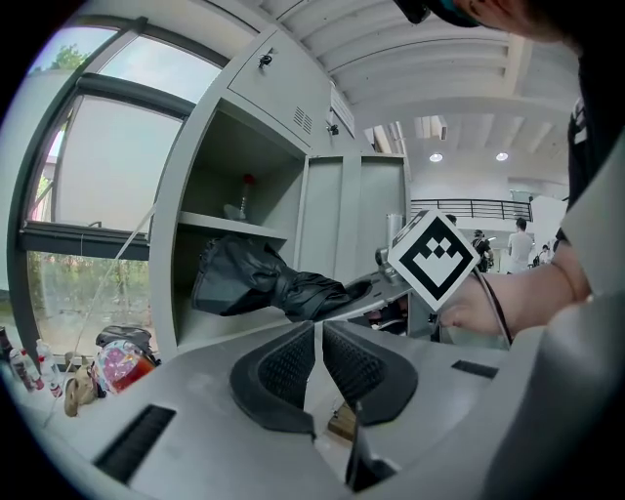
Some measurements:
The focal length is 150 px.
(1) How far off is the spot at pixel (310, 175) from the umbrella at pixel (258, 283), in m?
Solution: 0.312
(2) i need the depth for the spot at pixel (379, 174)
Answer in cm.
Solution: 31.3
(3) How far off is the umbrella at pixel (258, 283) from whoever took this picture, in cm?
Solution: 16.2
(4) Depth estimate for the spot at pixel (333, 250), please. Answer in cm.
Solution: 32.9
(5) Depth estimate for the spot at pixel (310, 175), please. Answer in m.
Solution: 0.361
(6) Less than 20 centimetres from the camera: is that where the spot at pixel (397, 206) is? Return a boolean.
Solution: false
